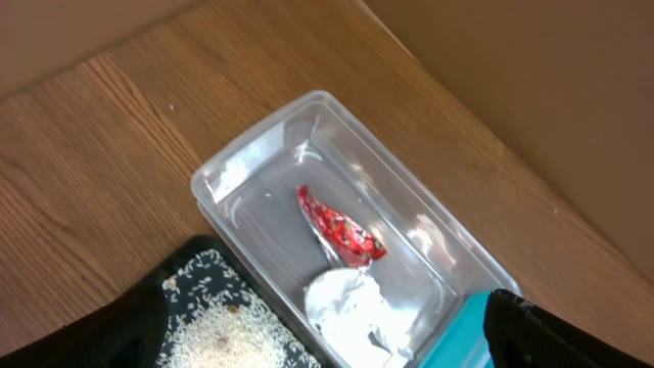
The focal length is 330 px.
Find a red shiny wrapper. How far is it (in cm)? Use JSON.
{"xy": [360, 249], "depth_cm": 40.1}
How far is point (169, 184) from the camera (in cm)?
41.2
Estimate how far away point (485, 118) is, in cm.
54.6
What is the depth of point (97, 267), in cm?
36.5
